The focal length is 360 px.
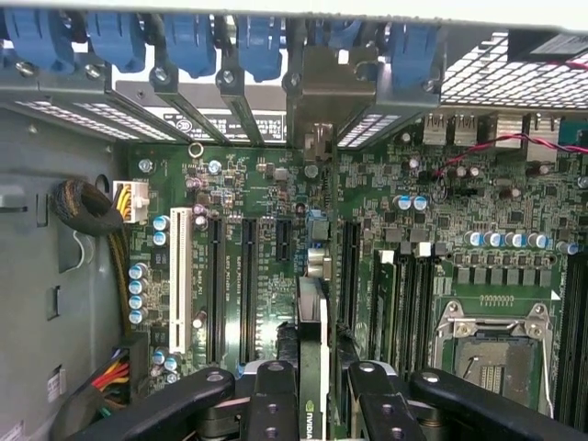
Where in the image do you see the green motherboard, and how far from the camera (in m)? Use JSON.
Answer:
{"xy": [277, 202], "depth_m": 0.220}

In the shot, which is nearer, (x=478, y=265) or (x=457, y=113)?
(x=457, y=113)

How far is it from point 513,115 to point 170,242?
0.202m

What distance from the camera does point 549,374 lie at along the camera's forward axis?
9.11 inches

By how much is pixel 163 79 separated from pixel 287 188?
11.9cm

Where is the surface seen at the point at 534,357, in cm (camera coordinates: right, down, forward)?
(15.5, 8.6, 23.0)

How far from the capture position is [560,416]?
233 millimetres

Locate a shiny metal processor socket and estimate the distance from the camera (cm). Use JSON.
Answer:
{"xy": [487, 355], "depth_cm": 22.8}

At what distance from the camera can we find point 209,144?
0.216 metres

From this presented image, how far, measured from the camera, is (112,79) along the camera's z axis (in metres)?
0.109

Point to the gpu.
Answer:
(313, 339)

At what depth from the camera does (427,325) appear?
226 mm

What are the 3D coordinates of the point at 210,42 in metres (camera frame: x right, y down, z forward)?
(-0.023, -0.050, 0.099)

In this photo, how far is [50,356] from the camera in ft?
0.531

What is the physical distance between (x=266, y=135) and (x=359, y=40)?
94 millimetres

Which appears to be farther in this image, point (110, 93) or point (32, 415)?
point (32, 415)

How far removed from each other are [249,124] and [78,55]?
68 mm

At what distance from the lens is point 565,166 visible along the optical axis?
0.223m

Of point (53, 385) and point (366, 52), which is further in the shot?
point (53, 385)

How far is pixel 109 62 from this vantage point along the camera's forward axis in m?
0.107
